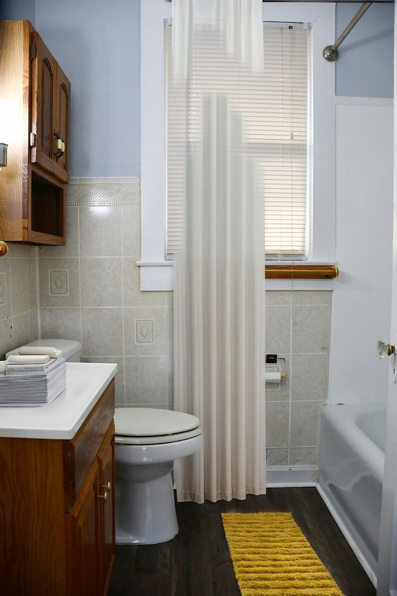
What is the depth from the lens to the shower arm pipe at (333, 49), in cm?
226.4
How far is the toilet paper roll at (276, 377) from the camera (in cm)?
243.9
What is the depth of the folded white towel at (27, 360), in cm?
124.2
